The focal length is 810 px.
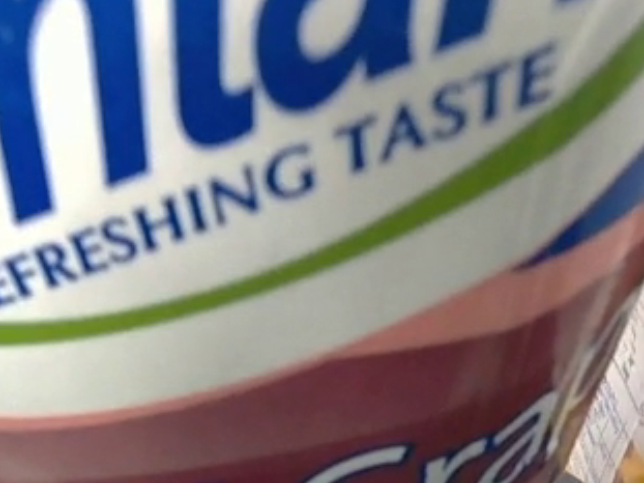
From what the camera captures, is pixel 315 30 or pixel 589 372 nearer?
pixel 315 30

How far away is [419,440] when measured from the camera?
61mm

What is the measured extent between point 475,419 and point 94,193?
0.03 m

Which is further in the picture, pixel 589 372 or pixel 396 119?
pixel 589 372

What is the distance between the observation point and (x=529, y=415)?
0.07 meters

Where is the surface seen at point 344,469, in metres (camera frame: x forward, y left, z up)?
(0.061, -0.002, -0.018)

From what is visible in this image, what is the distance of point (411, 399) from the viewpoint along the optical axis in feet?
0.19

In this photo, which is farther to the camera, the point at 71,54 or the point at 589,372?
the point at 589,372

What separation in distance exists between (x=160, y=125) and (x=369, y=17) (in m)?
0.01

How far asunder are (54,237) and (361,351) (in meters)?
0.02

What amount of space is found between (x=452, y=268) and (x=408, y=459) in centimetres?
1.8

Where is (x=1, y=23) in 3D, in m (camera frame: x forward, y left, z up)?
(0.042, 0.016, 0.011)

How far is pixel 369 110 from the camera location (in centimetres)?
4.6

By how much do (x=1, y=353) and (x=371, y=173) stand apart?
0.03m

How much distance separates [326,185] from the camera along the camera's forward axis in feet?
0.15

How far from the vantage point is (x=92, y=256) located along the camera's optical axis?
0.05 m

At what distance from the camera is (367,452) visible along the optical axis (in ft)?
0.20

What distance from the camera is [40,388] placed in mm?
54

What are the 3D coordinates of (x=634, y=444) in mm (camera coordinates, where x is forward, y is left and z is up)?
(152, -60, -39)

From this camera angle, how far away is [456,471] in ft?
0.21
